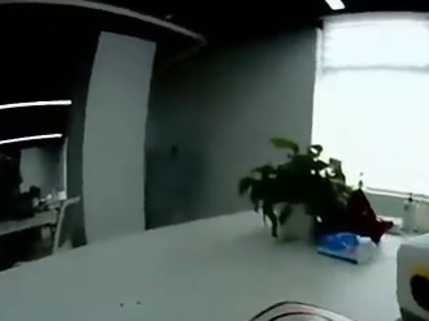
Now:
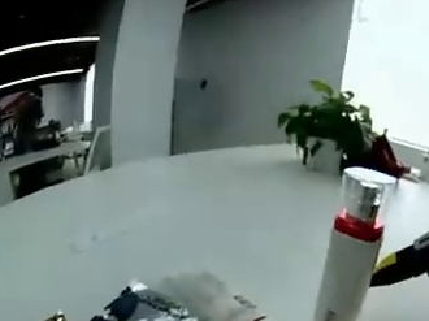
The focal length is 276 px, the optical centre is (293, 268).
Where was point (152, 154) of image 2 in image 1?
[125, 228]
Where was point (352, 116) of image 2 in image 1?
[323, 173]
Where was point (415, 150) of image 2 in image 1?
[394, 198]
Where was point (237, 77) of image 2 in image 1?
[206, 142]
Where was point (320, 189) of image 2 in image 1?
[290, 264]
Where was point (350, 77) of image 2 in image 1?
[318, 130]
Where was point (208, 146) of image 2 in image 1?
[183, 216]
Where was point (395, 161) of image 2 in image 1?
[375, 217]
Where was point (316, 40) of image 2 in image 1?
[281, 96]
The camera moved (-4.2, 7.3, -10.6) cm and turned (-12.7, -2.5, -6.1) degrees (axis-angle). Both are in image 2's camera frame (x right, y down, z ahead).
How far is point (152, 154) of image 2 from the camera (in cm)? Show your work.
Match in image 1: (125, 228)
Lens distortion: too large to triangulate
Estimated depth ≈ 244.8 cm
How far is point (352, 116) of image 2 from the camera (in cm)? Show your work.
Match in image 1: (323, 173)
Lens distortion: too large to triangulate
Estimated depth ≈ 85.7 cm
